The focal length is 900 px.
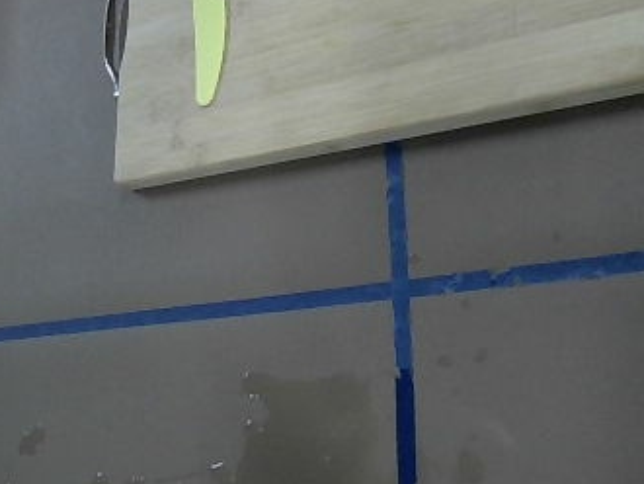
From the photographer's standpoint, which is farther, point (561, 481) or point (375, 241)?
point (375, 241)

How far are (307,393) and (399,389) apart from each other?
0.054 metres

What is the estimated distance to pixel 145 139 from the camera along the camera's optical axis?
0.567m

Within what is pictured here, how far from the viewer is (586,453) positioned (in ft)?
1.369

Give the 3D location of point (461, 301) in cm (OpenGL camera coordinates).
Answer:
(7.1, -3.0, -46.2)

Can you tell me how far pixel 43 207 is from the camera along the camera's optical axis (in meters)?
0.621

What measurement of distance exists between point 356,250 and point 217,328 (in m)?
0.098

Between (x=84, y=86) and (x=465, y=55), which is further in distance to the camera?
(x=84, y=86)

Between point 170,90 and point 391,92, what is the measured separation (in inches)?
6.01

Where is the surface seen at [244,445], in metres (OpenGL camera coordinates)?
(-0.043, -0.115, -0.502)

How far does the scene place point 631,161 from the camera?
1.437ft

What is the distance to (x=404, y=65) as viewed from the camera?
489 millimetres

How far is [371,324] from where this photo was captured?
0.482 m

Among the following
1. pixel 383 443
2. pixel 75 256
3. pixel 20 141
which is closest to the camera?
pixel 383 443

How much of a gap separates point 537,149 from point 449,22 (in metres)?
0.083

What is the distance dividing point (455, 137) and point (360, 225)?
0.228 feet

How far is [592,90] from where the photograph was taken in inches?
17.31

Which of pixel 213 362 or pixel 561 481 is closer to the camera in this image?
pixel 561 481

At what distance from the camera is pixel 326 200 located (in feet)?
1.683

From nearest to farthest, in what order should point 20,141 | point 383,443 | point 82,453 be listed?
point 383,443
point 82,453
point 20,141

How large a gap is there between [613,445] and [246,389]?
0.656 ft

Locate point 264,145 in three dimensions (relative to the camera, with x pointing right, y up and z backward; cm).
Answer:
(-3.3, 5.6, -52.2)

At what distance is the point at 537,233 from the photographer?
0.451m
